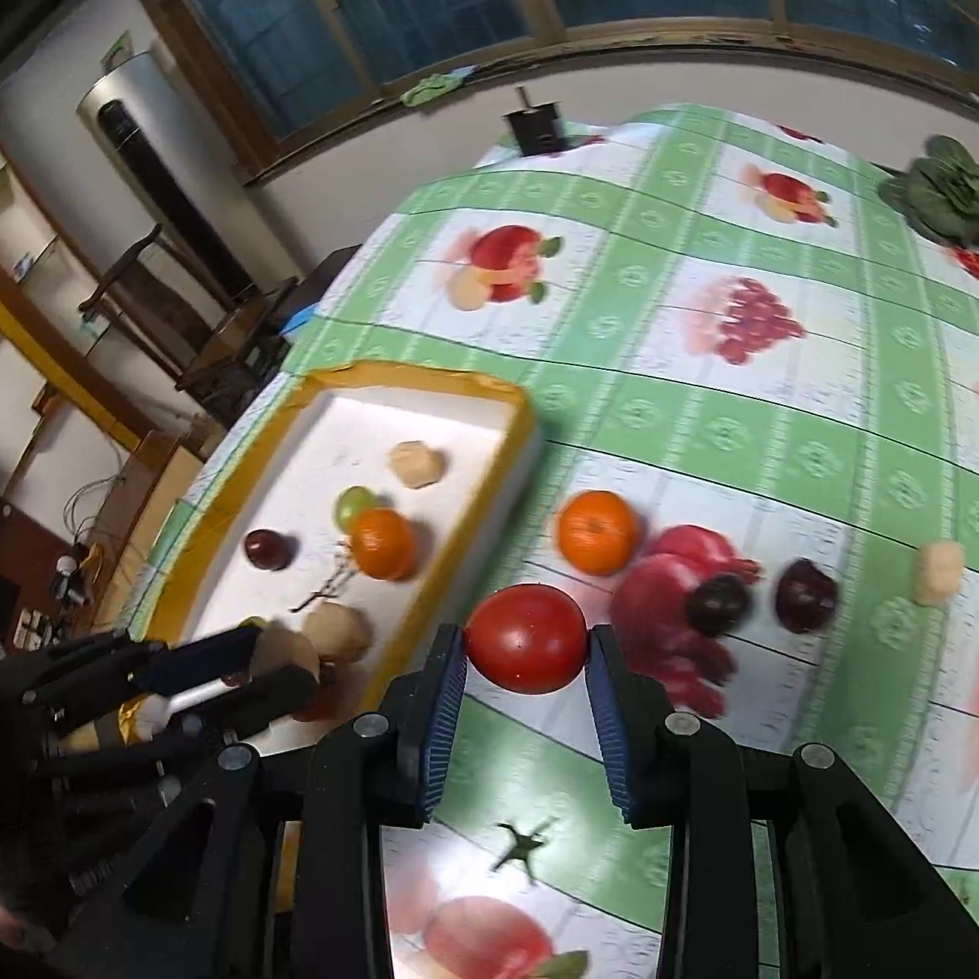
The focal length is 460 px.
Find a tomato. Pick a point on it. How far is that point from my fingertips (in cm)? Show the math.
Where the fingertips would meet: pixel (526, 646), depth ≈ 12.9 cm
Tomato: pixel (524, 637), depth ≈ 11.0 cm
Forward = object depth - fingertip depth = 11.0 - 12.9 = -1.9 cm
Right of the fingertips ≈ -0.1 cm
Down from the fingertips ≈ -0.8 cm
Total distance = √(forward² + right² + down²) = √((-1.9)² + (-0.1)² + (-0.8)²) = 2.1 cm
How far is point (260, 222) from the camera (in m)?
1.363
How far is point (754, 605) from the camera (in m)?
0.176
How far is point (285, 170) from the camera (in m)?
1.253
